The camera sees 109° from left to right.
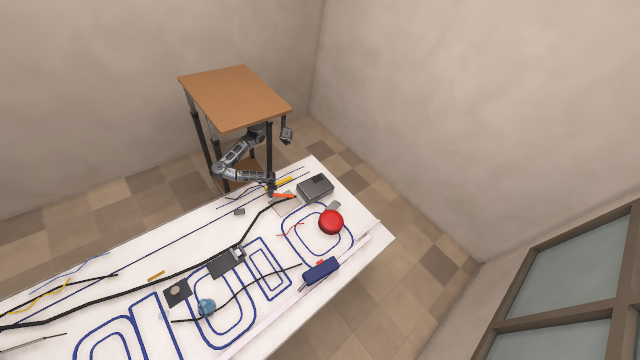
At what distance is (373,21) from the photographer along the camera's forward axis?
7.942ft

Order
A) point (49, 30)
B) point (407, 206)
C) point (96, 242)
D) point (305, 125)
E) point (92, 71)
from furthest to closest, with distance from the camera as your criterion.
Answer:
point (305, 125), point (407, 206), point (96, 242), point (92, 71), point (49, 30)

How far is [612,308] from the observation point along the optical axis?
3.054 feet

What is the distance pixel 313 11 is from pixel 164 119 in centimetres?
212.2

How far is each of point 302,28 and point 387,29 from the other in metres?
1.070

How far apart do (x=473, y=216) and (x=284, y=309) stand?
219.9 cm

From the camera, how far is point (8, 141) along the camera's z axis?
72.03 inches

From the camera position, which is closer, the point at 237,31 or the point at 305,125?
the point at 237,31

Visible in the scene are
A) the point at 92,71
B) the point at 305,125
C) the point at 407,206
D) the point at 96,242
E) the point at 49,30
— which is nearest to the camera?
the point at 49,30

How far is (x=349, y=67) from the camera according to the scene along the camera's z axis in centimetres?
291.3

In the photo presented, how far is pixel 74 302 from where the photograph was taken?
1281 mm

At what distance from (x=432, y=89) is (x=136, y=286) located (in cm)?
280.9

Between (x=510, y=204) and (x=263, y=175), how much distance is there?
88.95 inches

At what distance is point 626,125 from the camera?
1.453 metres

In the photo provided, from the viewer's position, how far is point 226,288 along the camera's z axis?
1.443 m

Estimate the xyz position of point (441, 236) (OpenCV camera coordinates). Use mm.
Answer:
(1487, 692, 2826)

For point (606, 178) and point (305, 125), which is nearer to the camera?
point (606, 178)

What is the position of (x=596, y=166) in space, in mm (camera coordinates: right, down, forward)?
(1950, -95, 1628)

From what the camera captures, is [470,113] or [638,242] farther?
[470,113]

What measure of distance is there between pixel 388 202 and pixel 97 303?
2785mm

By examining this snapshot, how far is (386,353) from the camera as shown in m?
1.987

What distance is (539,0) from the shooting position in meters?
1.507

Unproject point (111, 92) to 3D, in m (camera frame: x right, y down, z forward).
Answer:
(-1.843, -0.774, 2.041)
